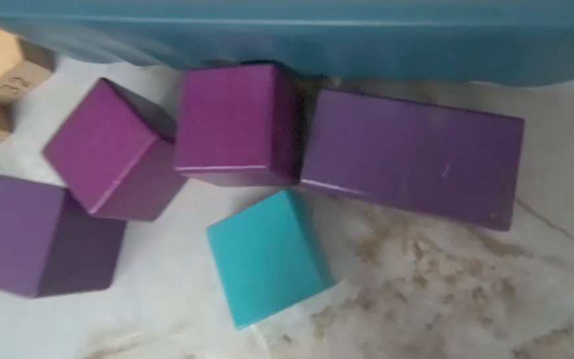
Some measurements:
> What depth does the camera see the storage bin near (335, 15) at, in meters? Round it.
0.09 m
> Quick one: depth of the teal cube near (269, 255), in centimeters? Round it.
13 cm
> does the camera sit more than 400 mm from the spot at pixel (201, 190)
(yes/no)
no
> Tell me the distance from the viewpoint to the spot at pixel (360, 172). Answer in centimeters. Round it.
13 cm
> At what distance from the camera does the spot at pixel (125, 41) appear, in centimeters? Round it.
13 cm
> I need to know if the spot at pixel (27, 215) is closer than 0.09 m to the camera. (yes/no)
no
